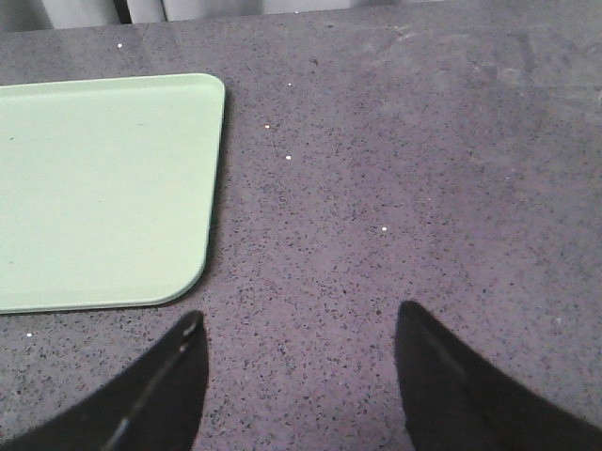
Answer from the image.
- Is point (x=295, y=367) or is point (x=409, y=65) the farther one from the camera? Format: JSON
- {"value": "point (x=409, y=65)"}
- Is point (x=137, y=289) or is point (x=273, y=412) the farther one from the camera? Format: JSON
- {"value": "point (x=137, y=289)"}
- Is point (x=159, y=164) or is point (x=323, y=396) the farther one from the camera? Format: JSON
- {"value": "point (x=159, y=164)"}
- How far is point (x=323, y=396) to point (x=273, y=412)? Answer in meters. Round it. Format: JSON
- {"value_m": 0.03}
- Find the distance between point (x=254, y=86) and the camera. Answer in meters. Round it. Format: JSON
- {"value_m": 0.48}
